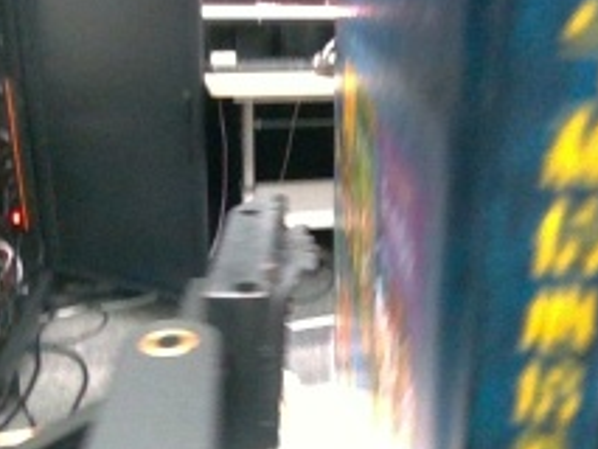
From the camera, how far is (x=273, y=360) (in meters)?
0.093

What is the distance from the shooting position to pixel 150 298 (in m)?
1.973

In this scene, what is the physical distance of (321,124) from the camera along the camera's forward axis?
1.971m

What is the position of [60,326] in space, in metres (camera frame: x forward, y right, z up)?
(1.815, -0.709, -0.304)

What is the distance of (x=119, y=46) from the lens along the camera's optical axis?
156.3cm

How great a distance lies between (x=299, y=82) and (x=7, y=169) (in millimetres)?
932

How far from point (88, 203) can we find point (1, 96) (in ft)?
1.253

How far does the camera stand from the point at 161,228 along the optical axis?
5.543ft

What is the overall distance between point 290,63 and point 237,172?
0.375 metres

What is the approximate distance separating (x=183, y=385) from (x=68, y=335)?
184.6 cm

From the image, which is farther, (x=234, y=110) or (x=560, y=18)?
(x=234, y=110)

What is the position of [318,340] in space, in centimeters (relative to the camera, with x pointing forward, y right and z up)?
(29.7, 1.0, -5.6)

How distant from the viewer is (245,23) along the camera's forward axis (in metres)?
1.738

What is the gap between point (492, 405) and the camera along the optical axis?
5.1cm

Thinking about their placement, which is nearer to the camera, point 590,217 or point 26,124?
point 590,217

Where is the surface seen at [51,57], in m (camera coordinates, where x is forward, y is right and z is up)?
(1.690, -0.689, 0.466)

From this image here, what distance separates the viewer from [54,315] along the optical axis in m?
1.869

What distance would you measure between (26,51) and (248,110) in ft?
2.135

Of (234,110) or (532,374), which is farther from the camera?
(234,110)

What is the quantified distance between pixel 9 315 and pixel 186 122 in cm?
68.6

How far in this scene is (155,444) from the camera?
6.3 cm
